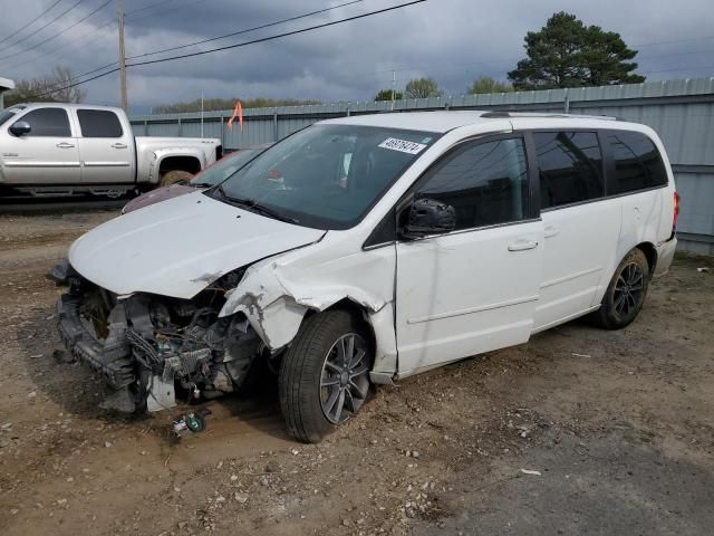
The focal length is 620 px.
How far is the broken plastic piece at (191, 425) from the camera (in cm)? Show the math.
Edges: (172, 423), (210, 413)
True size ≈ 22.2 cm
Size in the image = √((210 - 172)² + (423 - 413)²) = 39 px
Distance = focal length × true size / size in the image = 620 × 22.2 / 39 = 352.9 cm
